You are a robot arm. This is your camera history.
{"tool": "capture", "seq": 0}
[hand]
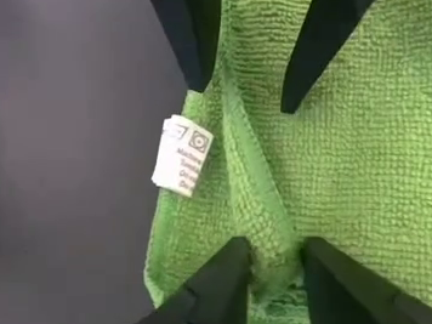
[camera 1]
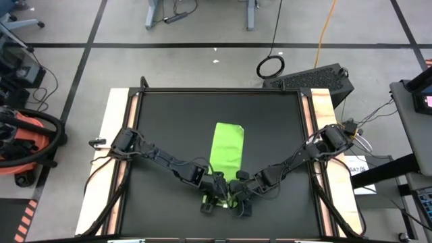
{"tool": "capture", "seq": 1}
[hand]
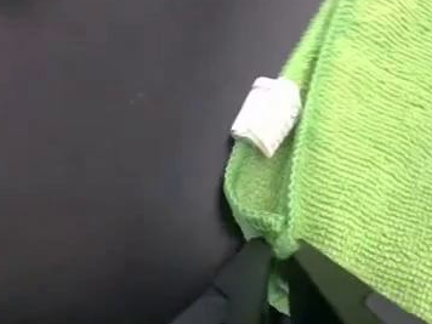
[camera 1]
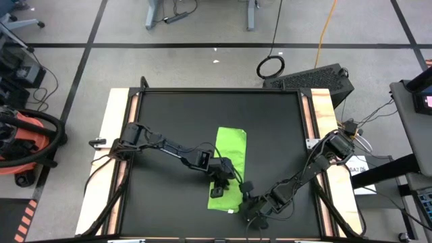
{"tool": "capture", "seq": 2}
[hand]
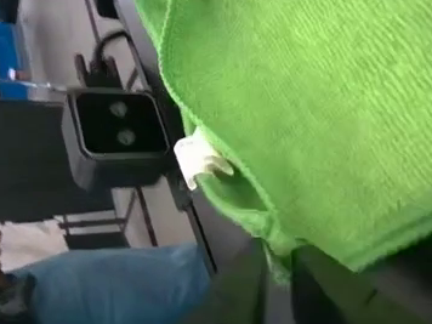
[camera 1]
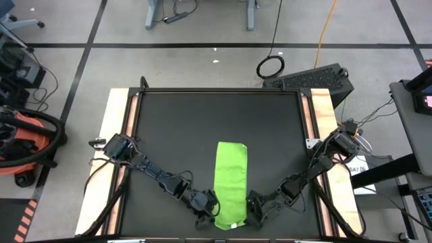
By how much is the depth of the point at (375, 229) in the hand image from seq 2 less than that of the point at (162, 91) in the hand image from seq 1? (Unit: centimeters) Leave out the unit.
2.5
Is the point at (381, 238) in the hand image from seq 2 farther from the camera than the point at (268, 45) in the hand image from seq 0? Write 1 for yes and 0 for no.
0
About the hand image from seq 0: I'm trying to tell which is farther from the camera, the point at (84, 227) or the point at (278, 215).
point at (84, 227)
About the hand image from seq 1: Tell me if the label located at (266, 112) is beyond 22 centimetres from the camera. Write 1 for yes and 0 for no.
0
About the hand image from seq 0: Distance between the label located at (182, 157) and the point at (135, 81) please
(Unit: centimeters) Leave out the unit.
4.4
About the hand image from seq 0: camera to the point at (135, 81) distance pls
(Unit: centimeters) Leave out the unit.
14.8
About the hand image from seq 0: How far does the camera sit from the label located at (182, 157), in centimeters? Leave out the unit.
12.0
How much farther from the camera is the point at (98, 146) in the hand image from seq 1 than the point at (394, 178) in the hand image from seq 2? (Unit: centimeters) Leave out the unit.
2.1
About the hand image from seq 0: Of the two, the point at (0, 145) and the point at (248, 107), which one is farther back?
point at (0, 145)
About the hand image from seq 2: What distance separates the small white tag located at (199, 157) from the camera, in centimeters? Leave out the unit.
13.2
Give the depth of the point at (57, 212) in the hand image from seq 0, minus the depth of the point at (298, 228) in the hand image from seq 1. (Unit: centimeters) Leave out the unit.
2.7
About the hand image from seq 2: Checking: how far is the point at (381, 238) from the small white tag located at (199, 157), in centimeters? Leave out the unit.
6.2
